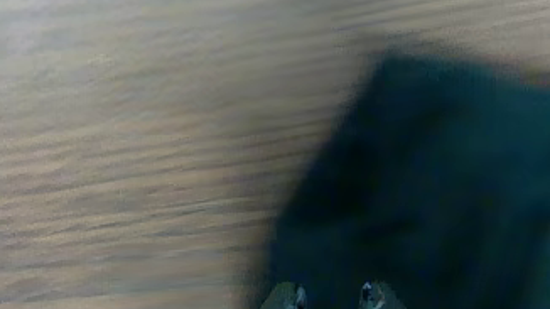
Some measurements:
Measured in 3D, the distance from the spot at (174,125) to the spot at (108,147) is 0.027 meters.
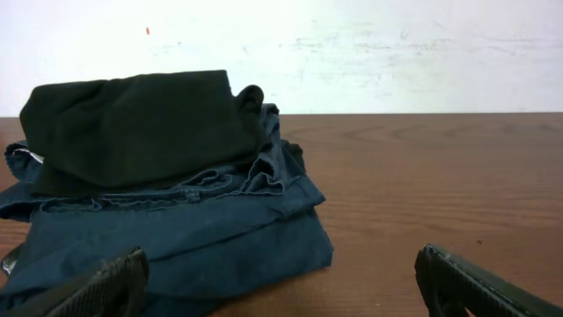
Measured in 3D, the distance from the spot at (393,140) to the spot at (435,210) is 0.188 meters.
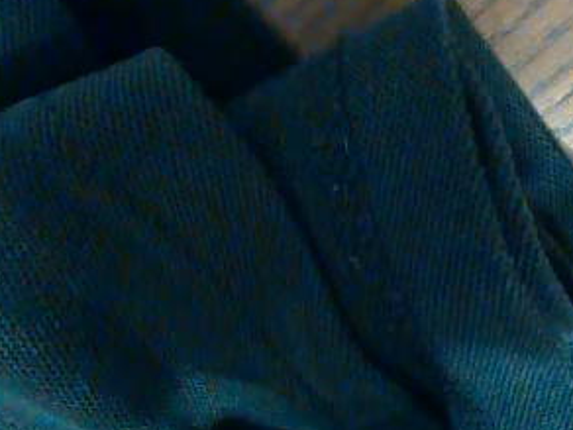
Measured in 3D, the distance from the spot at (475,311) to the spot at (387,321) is 0.014 meters.
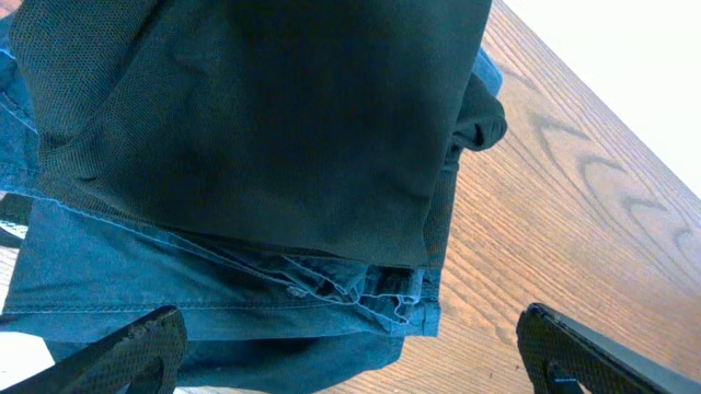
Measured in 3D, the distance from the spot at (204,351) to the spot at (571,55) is 0.500 meters.
